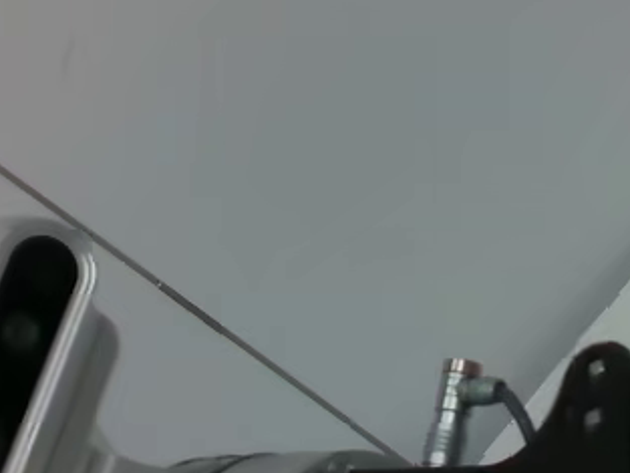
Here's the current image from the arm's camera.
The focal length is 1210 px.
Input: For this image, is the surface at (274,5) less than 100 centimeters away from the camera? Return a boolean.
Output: True
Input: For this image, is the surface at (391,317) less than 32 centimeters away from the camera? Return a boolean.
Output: False
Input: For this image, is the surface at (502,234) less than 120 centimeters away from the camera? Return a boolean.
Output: True
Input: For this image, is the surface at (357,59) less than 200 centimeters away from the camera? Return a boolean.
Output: True
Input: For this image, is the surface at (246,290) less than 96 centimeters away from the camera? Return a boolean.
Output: True
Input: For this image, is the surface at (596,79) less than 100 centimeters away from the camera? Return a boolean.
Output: True
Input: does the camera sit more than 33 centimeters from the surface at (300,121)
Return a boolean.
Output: True
